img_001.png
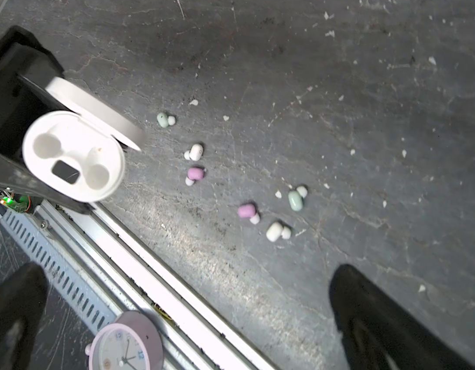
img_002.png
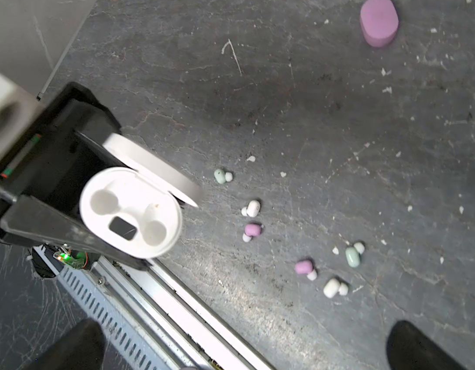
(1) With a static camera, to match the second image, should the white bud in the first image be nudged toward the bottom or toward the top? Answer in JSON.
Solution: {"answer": "toward the bottom"}
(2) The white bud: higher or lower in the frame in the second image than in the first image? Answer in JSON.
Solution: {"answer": "lower"}
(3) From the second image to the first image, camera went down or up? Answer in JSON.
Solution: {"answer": "down"}
